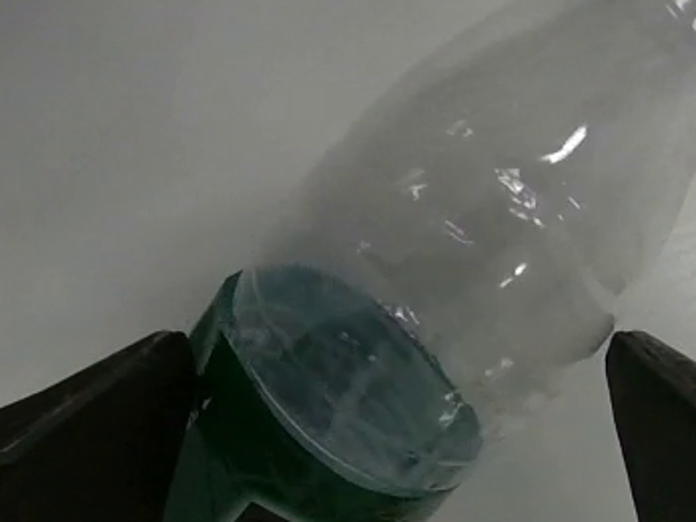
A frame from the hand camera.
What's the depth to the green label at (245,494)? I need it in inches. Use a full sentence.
The green label at (245,494) appears at a camera distance of 6 inches.

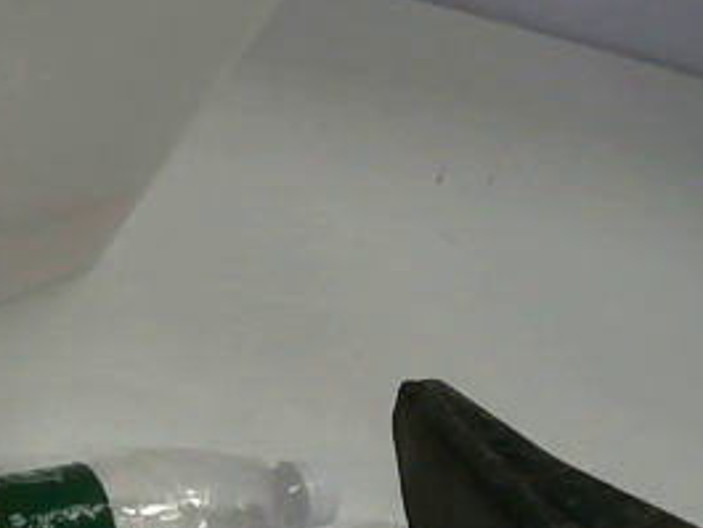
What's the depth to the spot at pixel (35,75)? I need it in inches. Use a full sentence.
The spot at pixel (35,75) appears at a camera distance of 14 inches.

